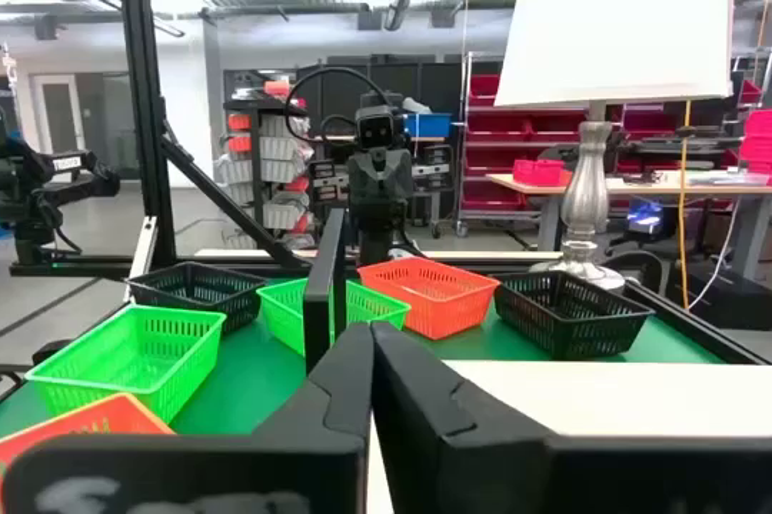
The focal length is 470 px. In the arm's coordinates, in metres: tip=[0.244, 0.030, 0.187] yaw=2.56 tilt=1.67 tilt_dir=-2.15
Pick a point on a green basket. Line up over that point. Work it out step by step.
Green basket: at (146, 354)
Where the gripper would land: below the image
Error right in the image ~ -0.206 m
Error up in the image ~ 0.353 m
Image right, in the arm's axes = (cos(yaw), sin(yaw)) = (cos(2.56), sin(2.56)) = (-0.836, 0.549)
Image up, in the arm's axes = (-sin(yaw), cos(yaw)) = (-0.549, -0.836)
Move = error right * image right + error up * image up = -0.206 * (-0.836, 0.549) + 0.353 * (-0.549, -0.836) = (-0.022, -0.408) m
New position = tip + move = (0.244, 0.030) + (-0.022, -0.408) = (0.222, -0.378) m
Length of the move = sqrt((-0.022)**2 + (-0.408)**2) = 0.409 m
Already lined up (within 0.02 m)? 0.409 >= 0.02, so no
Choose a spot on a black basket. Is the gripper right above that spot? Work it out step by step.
Black basket: at (579, 320)
Where the gripper would land: below the image
Error right in the image ~ 0.243 m
Error up in the image ~ 0.335 m
Image right, in the arm's axes = (cos(yaw), sin(yaw)) = (cos(2.56), sin(2.56)) = (-0.836, 0.549)
Image up, in the arm's axes = (-sin(yaw), cos(yaw)) = (-0.549, -0.836)
Move = error right * image right + error up * image up = 0.243 * (-0.836, 0.549) + 0.335 * (-0.549, -0.836) = (-0.387, -0.147) m
New position = tip + move = (0.244, 0.030) + (-0.387, -0.147) = (-0.143, -0.117) m
Length of the move = sqrt((-0.387)**2 + (-0.147)**2) = 0.414 m
Lined up (within 0.02 m)? 0.414 >= 0.02, so no
